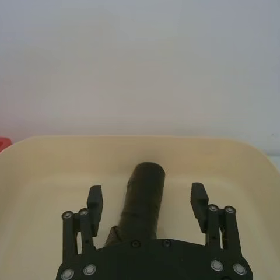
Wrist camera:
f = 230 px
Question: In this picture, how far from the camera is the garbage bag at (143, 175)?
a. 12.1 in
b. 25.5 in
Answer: a

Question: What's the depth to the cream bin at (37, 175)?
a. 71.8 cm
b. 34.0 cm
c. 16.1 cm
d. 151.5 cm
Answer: b

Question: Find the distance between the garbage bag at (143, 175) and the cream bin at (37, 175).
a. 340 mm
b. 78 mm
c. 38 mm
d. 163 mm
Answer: d

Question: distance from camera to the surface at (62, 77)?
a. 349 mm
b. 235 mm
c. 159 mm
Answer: a

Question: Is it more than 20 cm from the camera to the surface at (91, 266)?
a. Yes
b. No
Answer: b

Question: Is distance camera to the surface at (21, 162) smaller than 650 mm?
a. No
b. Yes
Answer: b

